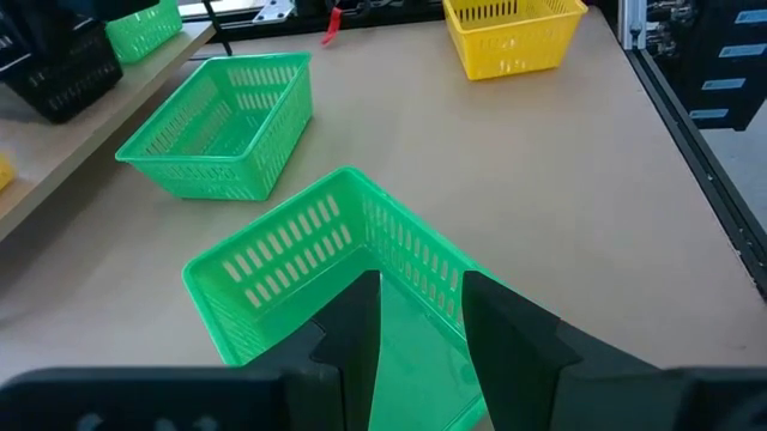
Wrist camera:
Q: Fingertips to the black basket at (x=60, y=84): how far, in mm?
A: 413 mm
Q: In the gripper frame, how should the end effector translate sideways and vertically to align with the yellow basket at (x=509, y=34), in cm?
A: Right by 10.7 cm, then up by 9.6 cm
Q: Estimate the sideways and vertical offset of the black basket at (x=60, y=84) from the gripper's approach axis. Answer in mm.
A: Left by 307 mm, then up by 52 mm
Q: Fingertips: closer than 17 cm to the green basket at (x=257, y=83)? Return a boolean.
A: False
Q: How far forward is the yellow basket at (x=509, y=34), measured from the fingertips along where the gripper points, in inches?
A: 12.4 in
